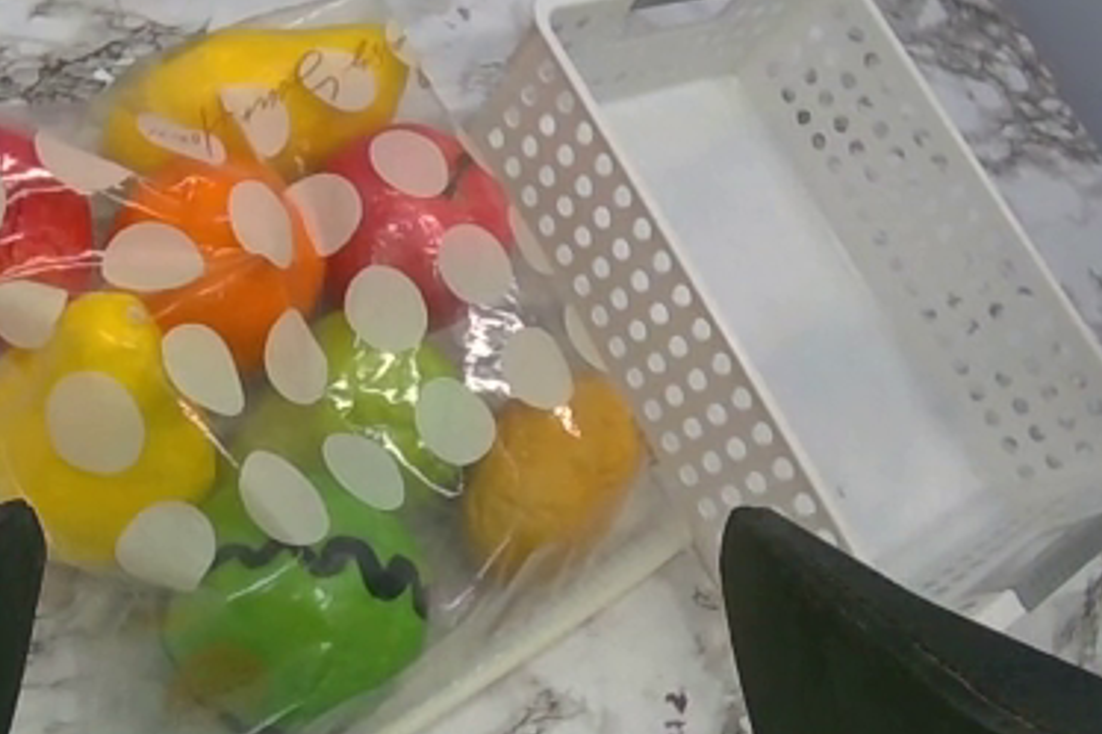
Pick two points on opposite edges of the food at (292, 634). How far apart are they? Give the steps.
Physical size ≈ 6.9 cm
Endpoints: (256, 727), (347, 494)
Size in the image = √((347 − 256)² + (727 − 494)²) = 250 px
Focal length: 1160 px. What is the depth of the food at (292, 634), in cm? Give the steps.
Distance from the camera = focal length × physical size / size in the image = 1160 × 6.9 / 250 = 32.0 cm
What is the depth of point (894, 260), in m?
0.579
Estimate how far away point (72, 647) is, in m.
0.360
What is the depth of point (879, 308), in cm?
58.9
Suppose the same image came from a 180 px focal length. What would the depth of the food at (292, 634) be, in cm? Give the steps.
Distance from the camera = focal length × physical size / size in the image = 180 × 6.9 / 250 = 5.0 cm
